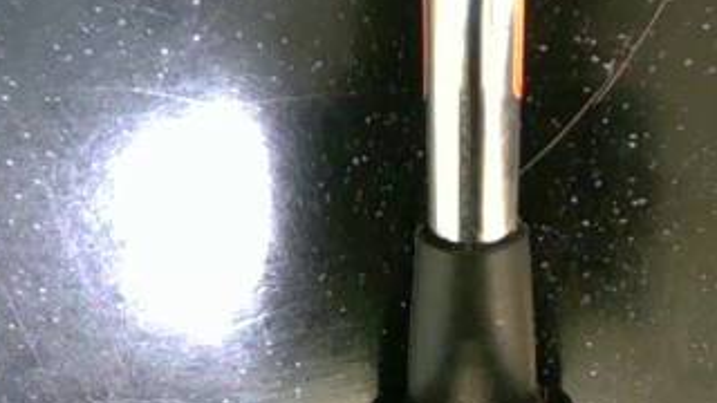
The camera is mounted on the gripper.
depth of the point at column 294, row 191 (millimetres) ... 92
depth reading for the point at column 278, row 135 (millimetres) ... 90
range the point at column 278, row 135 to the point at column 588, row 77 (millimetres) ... 37
